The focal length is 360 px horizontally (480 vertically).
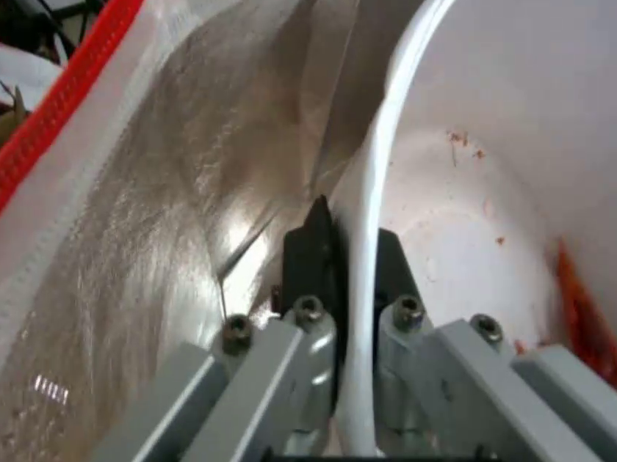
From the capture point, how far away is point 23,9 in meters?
1.945

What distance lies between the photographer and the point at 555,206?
22.8cm

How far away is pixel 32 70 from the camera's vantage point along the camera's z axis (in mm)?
1373

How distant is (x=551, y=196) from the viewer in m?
0.227

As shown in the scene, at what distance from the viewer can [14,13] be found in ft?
6.223
